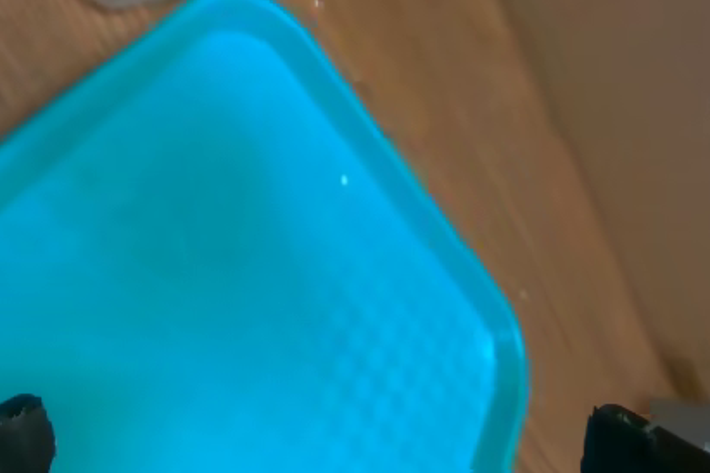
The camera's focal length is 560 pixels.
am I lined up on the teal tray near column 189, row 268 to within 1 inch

No

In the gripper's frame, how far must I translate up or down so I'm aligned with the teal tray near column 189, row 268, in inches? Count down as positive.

1.7

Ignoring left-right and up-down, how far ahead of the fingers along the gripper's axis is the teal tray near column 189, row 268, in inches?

5.0

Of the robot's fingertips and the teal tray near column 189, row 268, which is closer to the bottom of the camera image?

The robot's fingertips

